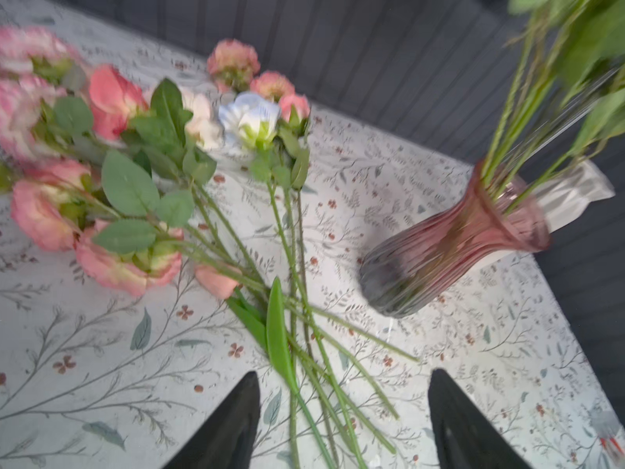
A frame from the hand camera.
How much must you move, and which ways, to put your fingers on the tall coral rose located at <116, 96> (inches)?
left 9.9 inches, up 3.4 inches, forward 10.6 inches
